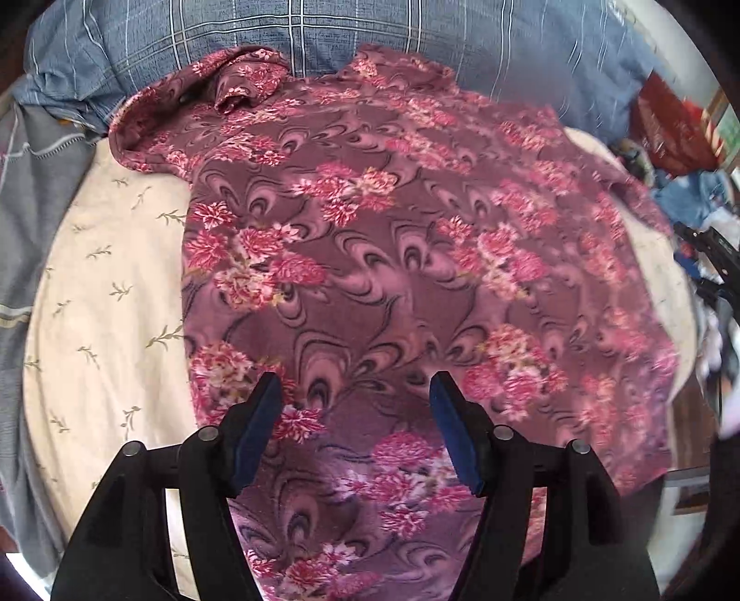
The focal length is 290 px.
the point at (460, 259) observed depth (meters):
0.161
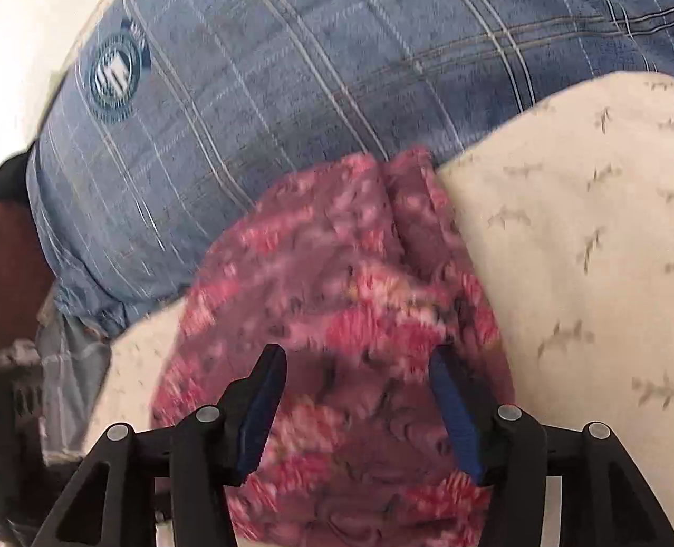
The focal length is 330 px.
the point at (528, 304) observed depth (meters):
0.127
